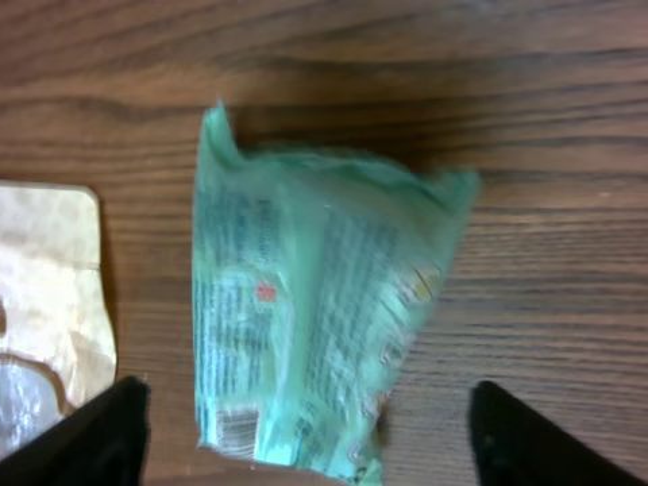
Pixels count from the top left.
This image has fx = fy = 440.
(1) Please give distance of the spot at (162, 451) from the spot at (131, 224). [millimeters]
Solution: 107 mm
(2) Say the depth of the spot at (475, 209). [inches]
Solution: 5.1 in
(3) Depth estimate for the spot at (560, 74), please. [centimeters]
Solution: 11.4 cm
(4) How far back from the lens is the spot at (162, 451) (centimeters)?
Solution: 19.4 cm
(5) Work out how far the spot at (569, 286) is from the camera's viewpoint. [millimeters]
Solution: 132 mm
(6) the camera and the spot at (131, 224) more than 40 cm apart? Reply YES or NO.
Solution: NO
